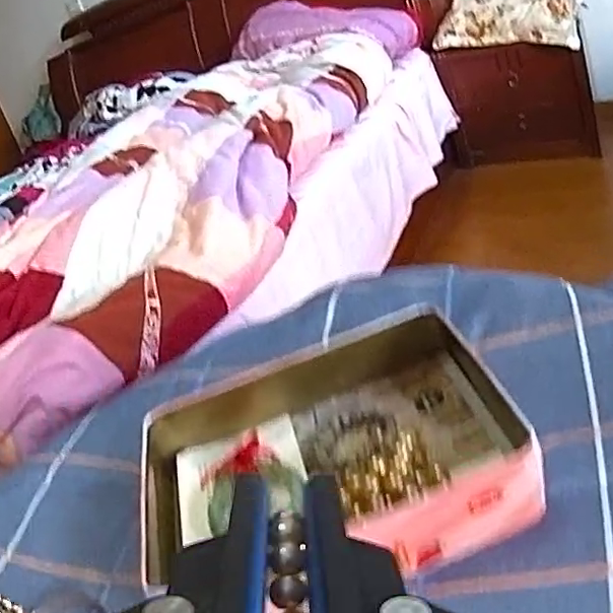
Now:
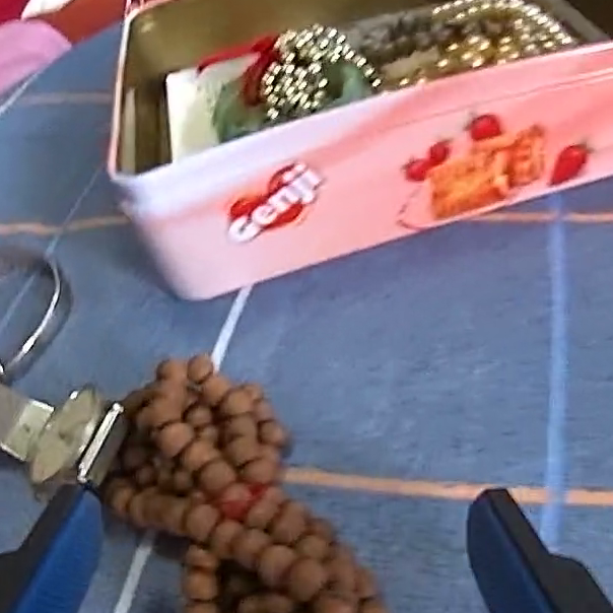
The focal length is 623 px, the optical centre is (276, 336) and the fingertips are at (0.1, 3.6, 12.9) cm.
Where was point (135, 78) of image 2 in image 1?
[154, 461]
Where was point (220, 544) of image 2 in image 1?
out of view
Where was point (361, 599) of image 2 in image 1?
out of view
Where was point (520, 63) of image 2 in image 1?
[390, 502]
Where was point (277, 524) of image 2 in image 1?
out of view
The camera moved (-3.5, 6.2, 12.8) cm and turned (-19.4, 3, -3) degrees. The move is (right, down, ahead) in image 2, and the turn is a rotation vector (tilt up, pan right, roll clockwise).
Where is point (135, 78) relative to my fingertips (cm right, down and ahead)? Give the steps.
In image 1: (154, 461)
Lens distortion: too large to triangulate
Estimated depth ≈ 22.6 cm
Right of the camera ≈ -5.6 cm
Down from the camera ≈ -10.2 cm
From the fingertips = (right, down, depth) − fingertips = (-5.6, -10.2, 22.6) − (0.1, 3.6, 12.9) = (-5.7, -13.8, 9.7) cm
Would closing now pinch that exact spot? no
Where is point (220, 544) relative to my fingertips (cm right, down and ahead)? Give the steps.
In image 1: out of view, so can't triangulate
Estimated depth ≈ 11.8 cm
Right of the camera ≈ -1.1 cm
Down from the camera ≈ 4.1 cm
From the fingertips = (right, down, depth) − fingertips = (-1.1, 4.1, 11.8) − (0.1, 3.6, 12.9) = (-1.2, 0.5, -1.1) cm
Would closing now pinch that exact spot? yes
